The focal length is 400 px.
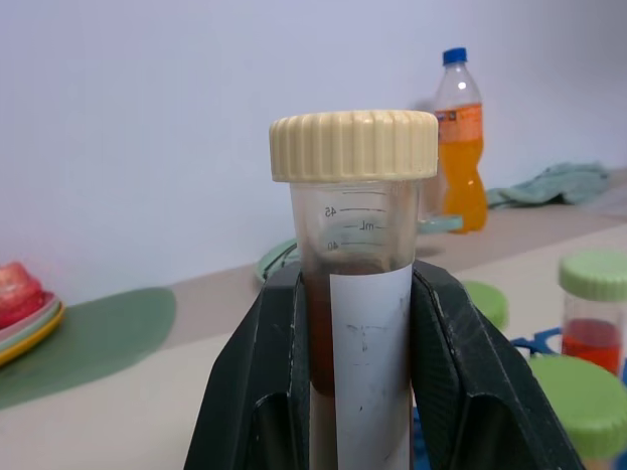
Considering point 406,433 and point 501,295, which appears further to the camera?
point 501,295

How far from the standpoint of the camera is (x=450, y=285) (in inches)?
3.12

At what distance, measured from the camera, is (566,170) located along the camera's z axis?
63.7 cm

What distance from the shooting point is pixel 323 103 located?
1.808 feet

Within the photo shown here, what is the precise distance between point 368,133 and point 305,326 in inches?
1.59

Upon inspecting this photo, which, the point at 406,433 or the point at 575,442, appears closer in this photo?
the point at 406,433

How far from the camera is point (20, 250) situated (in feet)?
1.667

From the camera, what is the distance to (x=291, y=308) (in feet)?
0.251

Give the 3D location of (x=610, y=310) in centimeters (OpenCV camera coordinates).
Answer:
(13.7, 3.5, 18.0)

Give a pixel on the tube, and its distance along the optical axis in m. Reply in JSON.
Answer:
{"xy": [355, 225], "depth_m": 0.075}

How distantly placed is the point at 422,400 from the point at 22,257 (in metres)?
0.589

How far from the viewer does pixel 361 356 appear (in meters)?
0.078

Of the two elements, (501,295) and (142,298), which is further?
(142,298)

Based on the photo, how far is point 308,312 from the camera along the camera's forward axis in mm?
85

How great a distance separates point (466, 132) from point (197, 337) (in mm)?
415

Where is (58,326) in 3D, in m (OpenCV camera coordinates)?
(-0.318, 0.115, 0.493)

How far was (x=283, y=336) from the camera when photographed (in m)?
0.069

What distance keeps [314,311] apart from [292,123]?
38mm
